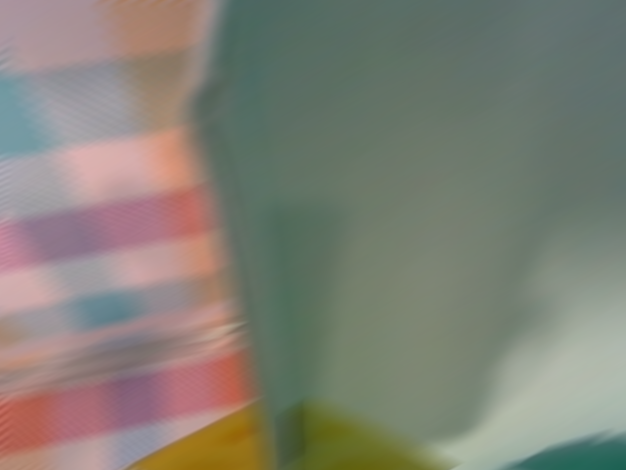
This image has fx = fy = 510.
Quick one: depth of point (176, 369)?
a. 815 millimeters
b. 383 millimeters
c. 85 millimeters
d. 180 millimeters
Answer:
a. 815 millimeters
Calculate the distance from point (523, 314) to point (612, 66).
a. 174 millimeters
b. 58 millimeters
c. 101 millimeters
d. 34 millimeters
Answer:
b. 58 millimeters
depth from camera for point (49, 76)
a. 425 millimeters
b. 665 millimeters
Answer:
a. 425 millimeters
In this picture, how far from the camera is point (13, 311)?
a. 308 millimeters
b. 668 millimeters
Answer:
b. 668 millimeters
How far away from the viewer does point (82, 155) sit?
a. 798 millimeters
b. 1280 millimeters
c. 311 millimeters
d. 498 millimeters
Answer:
d. 498 millimeters
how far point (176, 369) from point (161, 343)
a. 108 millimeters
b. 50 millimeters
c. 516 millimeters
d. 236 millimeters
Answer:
b. 50 millimeters
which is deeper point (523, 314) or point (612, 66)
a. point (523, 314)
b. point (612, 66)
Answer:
a. point (523, 314)
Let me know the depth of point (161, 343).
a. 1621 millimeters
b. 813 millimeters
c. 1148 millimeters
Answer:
b. 813 millimeters
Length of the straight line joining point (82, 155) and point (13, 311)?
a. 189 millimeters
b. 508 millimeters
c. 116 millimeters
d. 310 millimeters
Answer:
d. 310 millimeters
